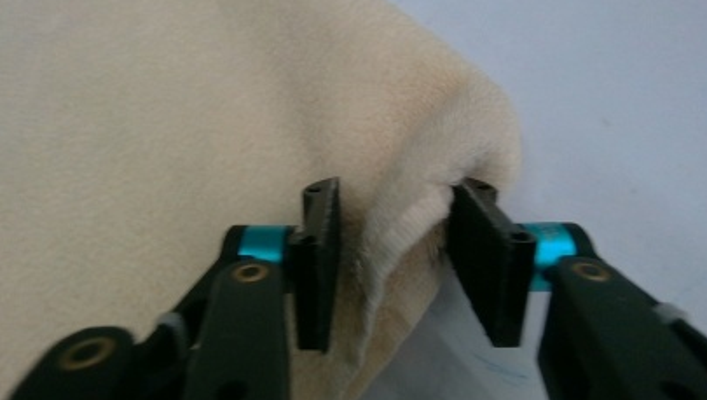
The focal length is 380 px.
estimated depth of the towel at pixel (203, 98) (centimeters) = 12.1
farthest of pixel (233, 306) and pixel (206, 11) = pixel (206, 11)
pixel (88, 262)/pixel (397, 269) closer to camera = pixel (397, 269)
